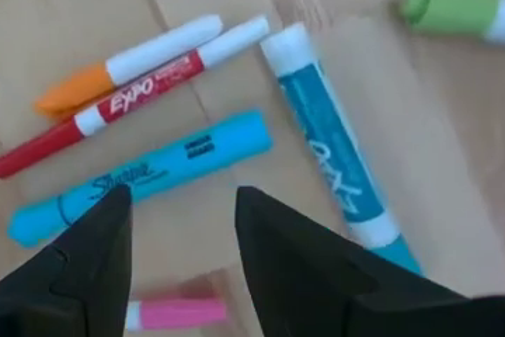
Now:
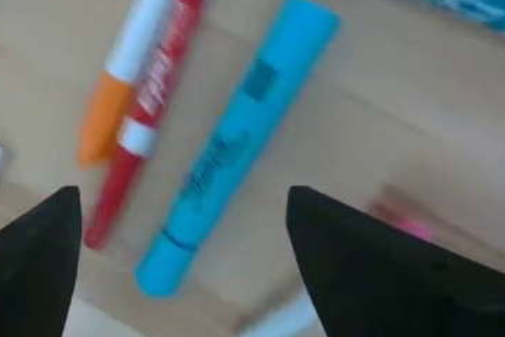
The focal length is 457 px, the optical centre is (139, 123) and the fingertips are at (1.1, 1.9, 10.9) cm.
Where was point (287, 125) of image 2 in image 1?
[192, 187]
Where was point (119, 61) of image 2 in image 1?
[119, 64]
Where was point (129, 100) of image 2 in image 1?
[105, 94]
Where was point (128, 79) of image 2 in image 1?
[116, 81]
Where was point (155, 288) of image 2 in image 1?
[19, 236]
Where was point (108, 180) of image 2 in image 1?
[46, 134]
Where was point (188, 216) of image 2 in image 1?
[82, 199]
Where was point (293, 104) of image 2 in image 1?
[207, 175]
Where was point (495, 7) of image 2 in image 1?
[354, 205]
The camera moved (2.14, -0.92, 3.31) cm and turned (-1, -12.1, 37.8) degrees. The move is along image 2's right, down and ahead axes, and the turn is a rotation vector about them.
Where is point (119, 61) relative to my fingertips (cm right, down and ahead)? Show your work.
Same point in image 1: (119, 64)
Lens distortion: small
Corrected for the turn = (119, 64) rotated by (1, 12.1, -37.8) degrees = (174, 50)
Shift in x = 174 - 119 = 55 px
Pixels from centre = 174 - 139 = 35 px
Depth = (focal length × move right - pixels from centre × move ahead) / shift = (457 × 2.14 - 35 × 3.31) / 55 = (977.98 - 115.85) / 55 = 862.13 / 55 = 15.7 cm
Right of the camera = (x - centre x) × depth / focal length = (119 - 139) × 15.7 / 457 = -0.7 cm
Down from the camera = (y - centre y) × depth / focal length = (61 - 123) × 15.7 / 457 = -2.1 cm
From the fingertips = (right, down, depth) - fingertips = (-0.7, -2.1, 15.7) - (1.1, 1.9, 10.9) = (-1.8, -4.0, 4.8) cm
Would closing now pinch that exact spot? no
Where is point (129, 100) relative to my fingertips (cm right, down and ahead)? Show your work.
Same point in image 1: (105, 94)
Lens distortion: small
Corrected for the turn = (105, 94) rotated by (1, 12.1, -37.8) degrees = (182, 83)
Shift in x = 182 - 129 = 53 px
Pixels from centre = 182 - 139 = 43 px
Depth = (focal length × move right - pixels from centre × move ahead) / shift = (457 × 2.14 - 43 × 3.31) / 53 = (977.98 - 142.33) / 53 = 835.65 / 53 = 15.8 cm
Right of the camera = (x - centre x) × depth / focal length = (129 - 139) × 15.8 / 457 = -0.3 cm
Down from the camera = (y - centre y) × depth / focal length = (100 - 123) × 15.8 / 457 = -0.8 cm
From the fingertips = (right, down, depth) - fingertips = (-0.3, -0.8, 15.8) - (1.1, 1.9, 10.9) = (-1.4, -2.7, 4.9) cm
Would closing now pinch that exact spot? no
